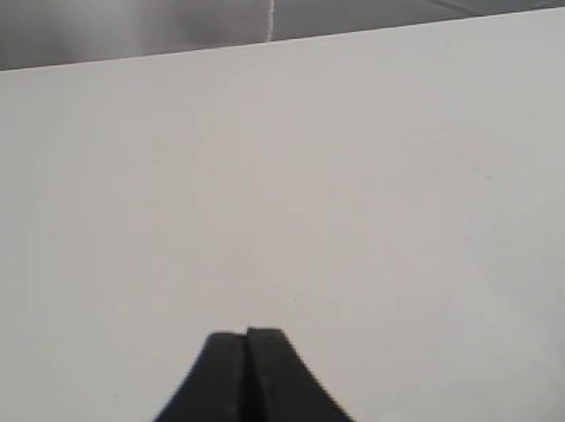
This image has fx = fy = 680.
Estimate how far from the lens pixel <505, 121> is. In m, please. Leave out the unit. 0.521
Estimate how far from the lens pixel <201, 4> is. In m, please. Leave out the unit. 0.655
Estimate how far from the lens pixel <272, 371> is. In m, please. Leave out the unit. 0.099
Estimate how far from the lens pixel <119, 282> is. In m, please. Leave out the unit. 0.406
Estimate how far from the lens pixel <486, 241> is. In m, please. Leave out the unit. 0.418
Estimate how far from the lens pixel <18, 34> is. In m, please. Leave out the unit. 0.641
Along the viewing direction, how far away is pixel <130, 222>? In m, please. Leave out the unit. 0.446
